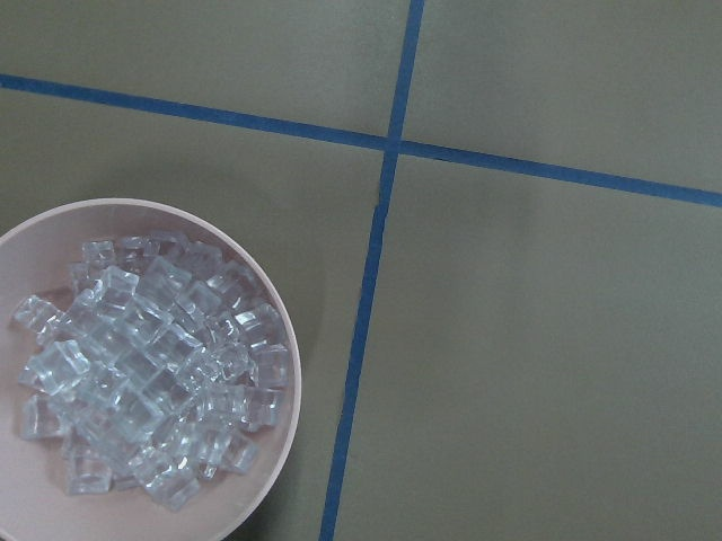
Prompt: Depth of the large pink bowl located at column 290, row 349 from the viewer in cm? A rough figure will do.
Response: 30

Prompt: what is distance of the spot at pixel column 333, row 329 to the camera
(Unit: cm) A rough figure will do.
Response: 38

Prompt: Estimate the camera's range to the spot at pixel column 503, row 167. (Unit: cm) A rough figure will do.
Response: 38

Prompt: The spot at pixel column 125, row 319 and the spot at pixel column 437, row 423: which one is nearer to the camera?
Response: spot at pixel column 125, row 319

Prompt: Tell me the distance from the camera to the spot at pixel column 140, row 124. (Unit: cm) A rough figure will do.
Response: 38

